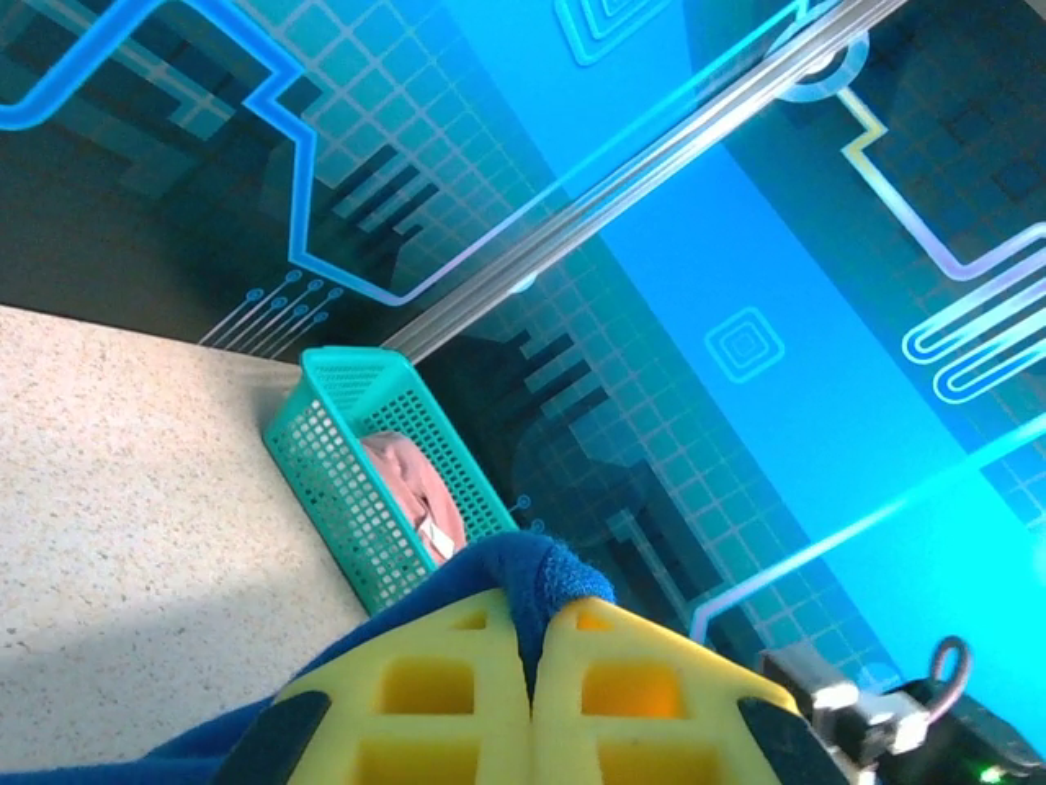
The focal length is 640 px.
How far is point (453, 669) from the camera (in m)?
0.071
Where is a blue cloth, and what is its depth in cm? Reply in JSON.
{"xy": [540, 573], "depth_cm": 8.5}
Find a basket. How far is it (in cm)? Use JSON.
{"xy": [353, 393], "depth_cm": 79.7}
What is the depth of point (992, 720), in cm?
34.5
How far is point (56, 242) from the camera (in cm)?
46.2
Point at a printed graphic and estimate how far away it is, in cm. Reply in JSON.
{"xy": [742, 344], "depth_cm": 77.5}
